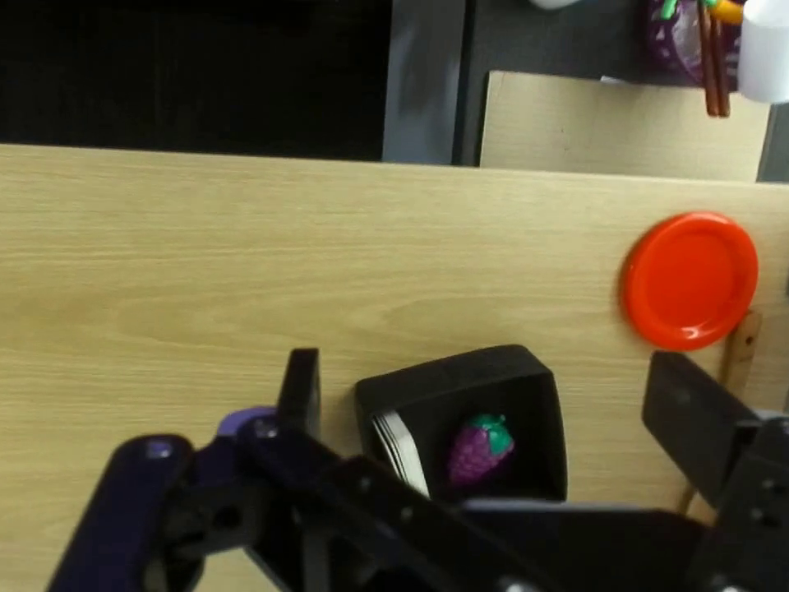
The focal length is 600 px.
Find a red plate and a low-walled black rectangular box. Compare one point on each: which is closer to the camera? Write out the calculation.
Red plate: at (690, 274), depth: about 58.1 cm
Low-walled black rectangular box: at (493, 381), depth: about 50.4 cm
Comparison: 50.4 < 58.1
Closer to the camera: low-walled black rectangular box
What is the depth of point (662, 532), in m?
0.09
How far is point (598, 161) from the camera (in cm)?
71.6
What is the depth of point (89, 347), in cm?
50.8
